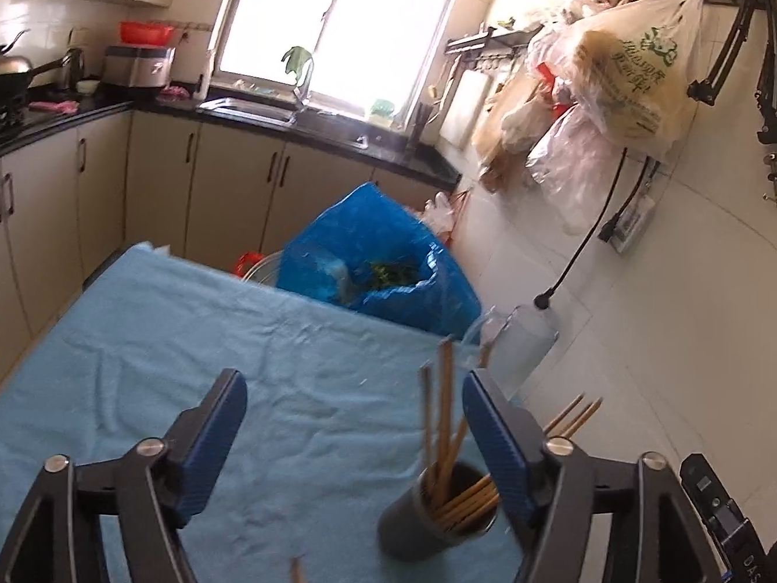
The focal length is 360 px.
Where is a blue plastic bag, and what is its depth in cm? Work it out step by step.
Position in the image: (328, 261)
Edges: (305, 230), (465, 277)
Size in the image = √((465 - 305)² + (277 - 230)²) = 167 px
Physical size ≈ 37.9 cm
Depth = focal length × physical size / size in the image = 360 × 37.9 / 167 = 81.7 cm
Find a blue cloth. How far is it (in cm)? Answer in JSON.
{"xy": [328, 443], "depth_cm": 37.5}
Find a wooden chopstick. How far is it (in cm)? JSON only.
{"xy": [295, 563], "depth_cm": 24.5}
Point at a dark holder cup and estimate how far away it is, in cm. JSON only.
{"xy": [409, 535], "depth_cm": 25.2}
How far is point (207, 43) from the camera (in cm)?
150.8
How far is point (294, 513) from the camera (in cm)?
29.0
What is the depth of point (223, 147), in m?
1.316
